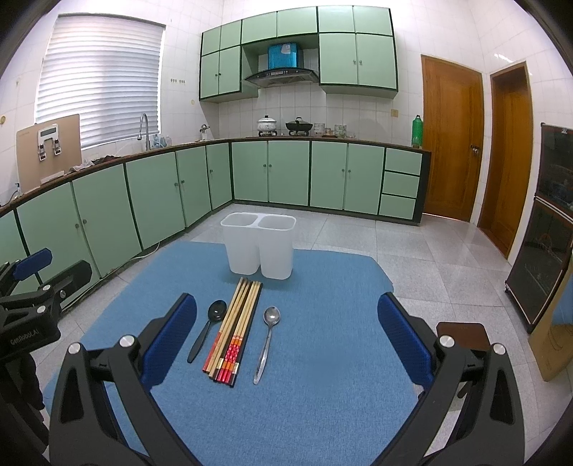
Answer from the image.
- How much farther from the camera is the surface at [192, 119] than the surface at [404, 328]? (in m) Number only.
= 2.19
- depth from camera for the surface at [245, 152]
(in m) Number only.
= 2.27
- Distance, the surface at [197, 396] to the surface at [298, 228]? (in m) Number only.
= 1.75
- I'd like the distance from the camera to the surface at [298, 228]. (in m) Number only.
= 1.93
